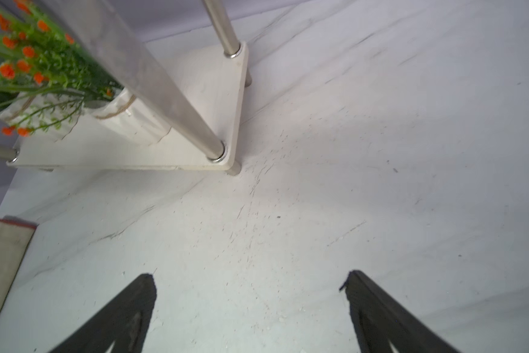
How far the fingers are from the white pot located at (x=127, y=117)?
roughly 24 cm
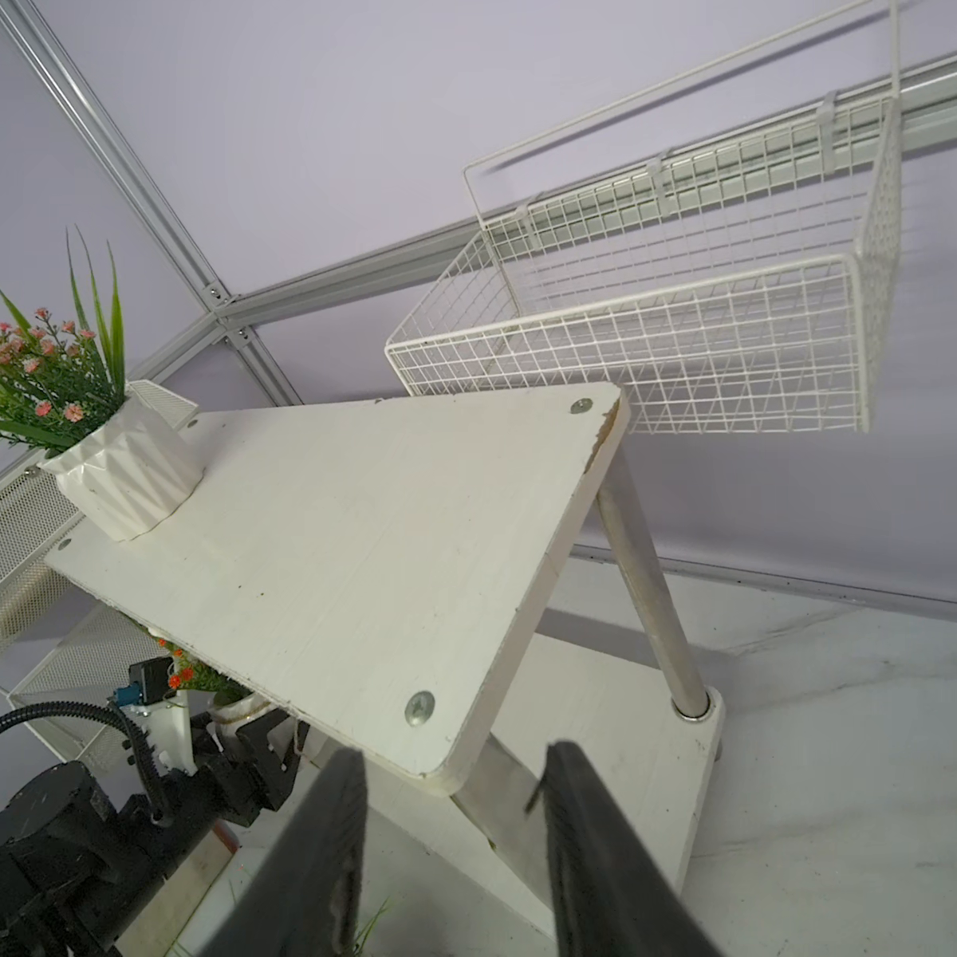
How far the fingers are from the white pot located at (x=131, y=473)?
roughly 40 cm
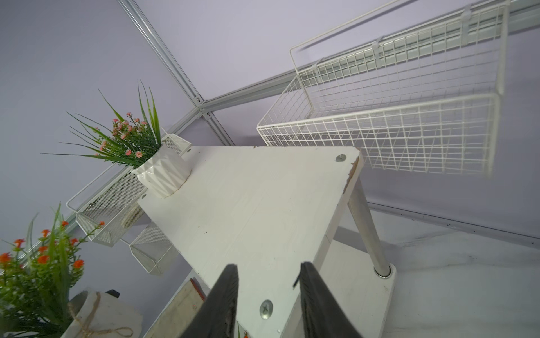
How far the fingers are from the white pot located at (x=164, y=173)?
roughly 36 cm
